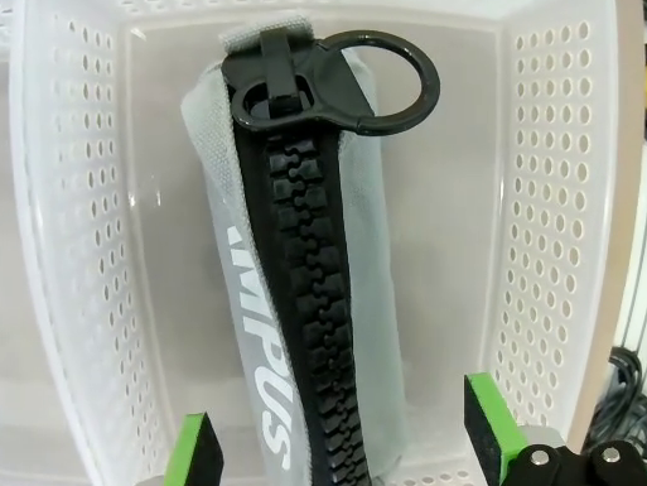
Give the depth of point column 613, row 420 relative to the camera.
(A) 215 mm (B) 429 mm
B
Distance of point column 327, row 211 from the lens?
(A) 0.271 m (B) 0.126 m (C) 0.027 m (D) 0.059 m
B
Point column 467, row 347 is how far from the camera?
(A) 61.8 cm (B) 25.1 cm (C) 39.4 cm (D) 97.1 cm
B
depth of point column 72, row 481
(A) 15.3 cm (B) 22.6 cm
B
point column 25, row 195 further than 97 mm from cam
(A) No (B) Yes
B
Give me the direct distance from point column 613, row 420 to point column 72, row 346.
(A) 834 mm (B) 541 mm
B
